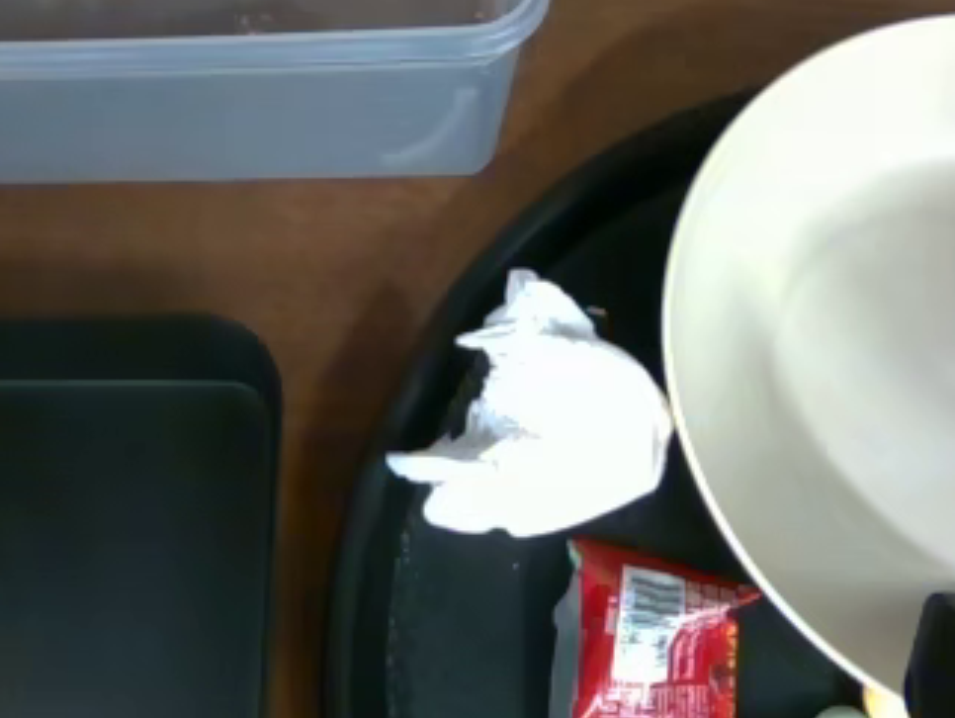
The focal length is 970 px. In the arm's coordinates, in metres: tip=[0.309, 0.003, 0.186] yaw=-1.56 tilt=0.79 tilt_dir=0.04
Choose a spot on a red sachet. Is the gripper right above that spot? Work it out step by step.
Red sachet: pixel (642, 713)
Going straight down, the gripper lands at: (459, 652)
Error right in the picture ≈ 0.049 m
Error up in the picture ≈ -0.016 m
Picture right, in the arm's axes = (cos(yaw), sin(yaw)) = (cos(-1.56), sin(-1.56)) = (0.011, -1.000)
Picture up, in the arm's axes = (-sin(yaw), cos(yaw)) = (1.000, 0.011)
Move = error right * picture right + error up * picture up = 0.049 * (0.011, -1.000) + (-0.016) * (1.000, 0.011) = (-0.015, -0.049) m
New position = tip + move = (0.309, 0.003) + (-0.015, -0.049) = (0.294, -0.046) m
Distance to move = sqrt((-0.015)^2 + (-0.049)^2) = 0.051 m
Lined up (within 0.02 m)? 0.051 >= 0.02, so no
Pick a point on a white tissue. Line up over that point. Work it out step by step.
White tissue: pixel (556, 452)
Going straight down, the gripper lands at: (459, 652)
Error right in the picture ≈ 0.026 m
Error up in the picture ≈ 0.051 m
Picture right, in the arm's axes = (cos(yaw), sin(yaw)) = (cos(-1.56), sin(-1.56)) = (0.011, -1.000)
Picture up, in the arm's axes = (-sin(yaw), cos(yaw)) = (1.000, 0.011)
Move = error right * picture right + error up * picture up = 0.026 * (0.011, -1.000) + 0.051 * (1.000, 0.011) = (0.051, -0.025) m
New position = tip + move = (0.309, 0.003) + (0.051, -0.025) = (0.360, -0.022) m
Distance to move = sqrt(0.051^2 + (-0.025)^2) = 0.057 m
Lined up before moving (within 0.02 m)? 0.057 >= 0.02, so no
